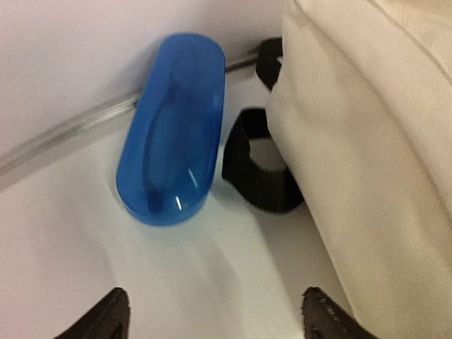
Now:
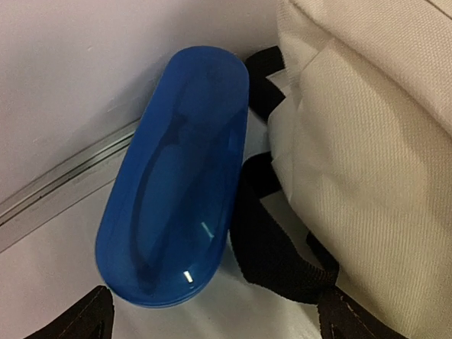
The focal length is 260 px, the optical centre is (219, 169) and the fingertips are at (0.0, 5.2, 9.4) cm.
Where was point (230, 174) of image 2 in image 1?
[215, 122]
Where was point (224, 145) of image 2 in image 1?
[209, 103]
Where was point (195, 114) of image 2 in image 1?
[186, 82]
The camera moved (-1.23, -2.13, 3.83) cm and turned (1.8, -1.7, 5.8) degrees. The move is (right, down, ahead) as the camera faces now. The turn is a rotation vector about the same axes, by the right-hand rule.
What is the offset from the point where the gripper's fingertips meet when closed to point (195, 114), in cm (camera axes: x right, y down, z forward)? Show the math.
Match in image 1: (186, 82)
Lens distortion: too large to triangulate
Depth ≈ 13.1 cm
Right of the camera = (x − centre x) × depth ÷ focal length = (195 − 219) × 13.1 ÷ 260 = -1.2 cm
Down from the camera = (y − centre y) × depth ÷ focal length = (114 − 169) × 13.1 ÷ 260 = -2.8 cm
Offset = (right, down, depth) − fingertips = (-1.2, -2.8, 13.1) − (0.0, 5.2, 9.4) = (-1.2, -8.0, 3.7) cm
Between the fingers? no
